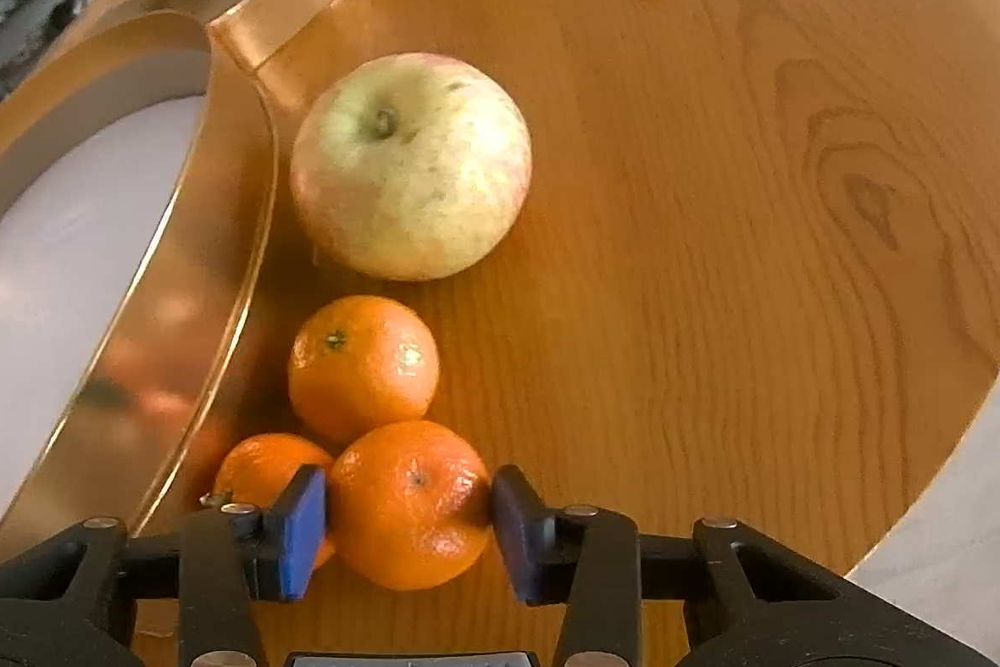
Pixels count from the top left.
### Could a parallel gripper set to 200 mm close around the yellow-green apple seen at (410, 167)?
Yes

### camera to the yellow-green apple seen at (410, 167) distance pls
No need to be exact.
~0.17 m

